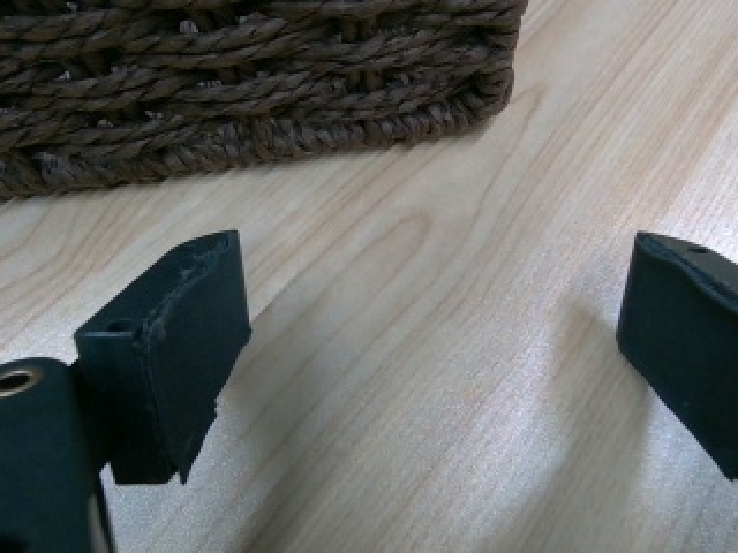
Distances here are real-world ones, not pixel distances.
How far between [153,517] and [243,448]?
0.019 metres

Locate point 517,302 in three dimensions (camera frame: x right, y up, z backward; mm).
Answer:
(32, -6, -104)

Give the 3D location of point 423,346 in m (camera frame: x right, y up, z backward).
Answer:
(0.011, -0.014, -0.101)

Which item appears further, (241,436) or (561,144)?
(561,144)

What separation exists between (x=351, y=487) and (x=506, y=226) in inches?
2.51

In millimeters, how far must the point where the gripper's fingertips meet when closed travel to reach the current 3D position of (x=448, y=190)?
23

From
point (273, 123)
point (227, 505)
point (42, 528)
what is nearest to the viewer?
point (42, 528)

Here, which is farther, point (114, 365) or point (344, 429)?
point (344, 429)

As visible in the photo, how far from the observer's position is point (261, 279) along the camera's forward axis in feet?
0.361

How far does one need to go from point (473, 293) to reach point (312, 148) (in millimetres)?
50

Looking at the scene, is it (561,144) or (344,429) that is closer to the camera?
(344,429)

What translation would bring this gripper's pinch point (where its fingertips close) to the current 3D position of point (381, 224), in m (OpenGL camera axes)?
(-0.014, 0.014, -0.003)

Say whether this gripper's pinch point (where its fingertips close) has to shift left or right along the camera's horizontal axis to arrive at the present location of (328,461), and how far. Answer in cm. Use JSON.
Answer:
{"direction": "left", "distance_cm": 2.4}

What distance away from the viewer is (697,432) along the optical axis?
0.073 m

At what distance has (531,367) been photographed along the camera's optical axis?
0.098 metres

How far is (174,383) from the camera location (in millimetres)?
70

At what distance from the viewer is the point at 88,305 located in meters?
0.110

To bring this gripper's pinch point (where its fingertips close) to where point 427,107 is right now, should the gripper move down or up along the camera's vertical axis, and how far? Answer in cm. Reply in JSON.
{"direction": "up", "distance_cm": 4.1}

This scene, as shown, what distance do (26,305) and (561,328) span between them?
0.114m

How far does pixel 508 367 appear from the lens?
0.323 feet

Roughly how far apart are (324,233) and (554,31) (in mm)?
89

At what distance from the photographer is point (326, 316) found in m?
0.106

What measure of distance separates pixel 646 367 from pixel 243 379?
0.076 m

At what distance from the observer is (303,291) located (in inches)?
4.26

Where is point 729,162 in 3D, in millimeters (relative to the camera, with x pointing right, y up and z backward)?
(88, 28, -116)

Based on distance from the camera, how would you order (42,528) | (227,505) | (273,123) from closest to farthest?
(42,528)
(227,505)
(273,123)

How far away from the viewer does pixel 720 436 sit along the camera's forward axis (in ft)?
0.225
